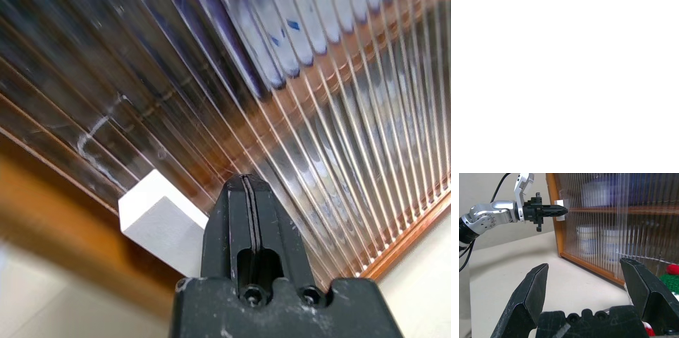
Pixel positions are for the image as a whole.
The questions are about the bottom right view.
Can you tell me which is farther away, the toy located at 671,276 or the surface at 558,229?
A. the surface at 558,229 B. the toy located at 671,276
A
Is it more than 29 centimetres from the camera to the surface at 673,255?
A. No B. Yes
A
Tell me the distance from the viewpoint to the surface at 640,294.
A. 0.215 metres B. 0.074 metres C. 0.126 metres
B
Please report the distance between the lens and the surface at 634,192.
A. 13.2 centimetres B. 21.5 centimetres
B
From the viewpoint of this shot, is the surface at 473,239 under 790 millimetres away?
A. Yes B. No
A
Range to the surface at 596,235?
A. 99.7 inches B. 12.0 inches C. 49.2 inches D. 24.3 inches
B
